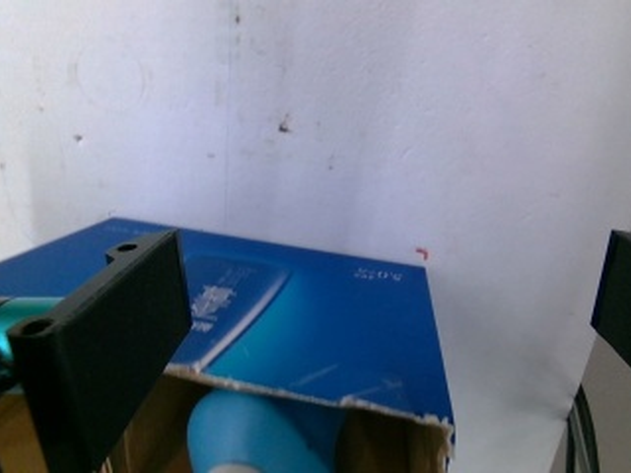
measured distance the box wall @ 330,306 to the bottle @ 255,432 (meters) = 0.083
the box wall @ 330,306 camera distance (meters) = 0.248
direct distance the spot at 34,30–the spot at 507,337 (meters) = 0.412
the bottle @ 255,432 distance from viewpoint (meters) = 0.186
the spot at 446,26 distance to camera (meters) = 0.269
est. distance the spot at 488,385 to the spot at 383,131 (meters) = 0.225
